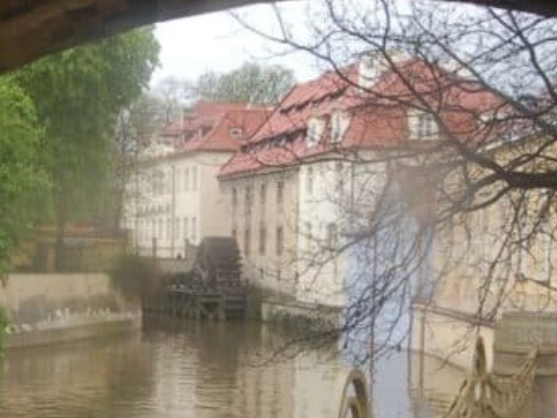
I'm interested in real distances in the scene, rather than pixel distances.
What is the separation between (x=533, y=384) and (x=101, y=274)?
108 feet

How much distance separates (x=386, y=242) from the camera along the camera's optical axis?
39.4 ft

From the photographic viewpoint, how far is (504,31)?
11.2 meters

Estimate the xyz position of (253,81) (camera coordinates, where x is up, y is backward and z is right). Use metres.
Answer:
(4.23, -47.62, -0.86)

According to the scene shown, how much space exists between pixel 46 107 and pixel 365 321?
1862 centimetres

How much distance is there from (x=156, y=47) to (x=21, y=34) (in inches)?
1081

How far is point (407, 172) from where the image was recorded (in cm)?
1136

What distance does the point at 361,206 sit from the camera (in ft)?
43.1

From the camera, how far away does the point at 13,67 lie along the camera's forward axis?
8.41 m

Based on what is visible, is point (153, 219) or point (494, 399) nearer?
point (494, 399)

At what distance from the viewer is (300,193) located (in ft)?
153

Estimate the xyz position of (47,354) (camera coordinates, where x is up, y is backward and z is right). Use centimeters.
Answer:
(-324, -3126, -514)

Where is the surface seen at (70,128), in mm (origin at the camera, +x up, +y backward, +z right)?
(1802, -31510, -4645)

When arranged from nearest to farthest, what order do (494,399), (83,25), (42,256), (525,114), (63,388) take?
(494,399) < (83,25) < (525,114) < (63,388) < (42,256)

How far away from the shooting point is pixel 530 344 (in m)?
8.14

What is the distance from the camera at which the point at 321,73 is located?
38.4 ft

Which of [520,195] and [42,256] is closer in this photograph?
[520,195]

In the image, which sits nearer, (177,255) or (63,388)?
(63,388)

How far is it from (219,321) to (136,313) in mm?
5453

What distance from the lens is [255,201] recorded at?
56303 millimetres

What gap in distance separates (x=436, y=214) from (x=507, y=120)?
2.96 feet

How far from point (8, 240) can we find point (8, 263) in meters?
1.13

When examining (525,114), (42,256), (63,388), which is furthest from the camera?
(42,256)
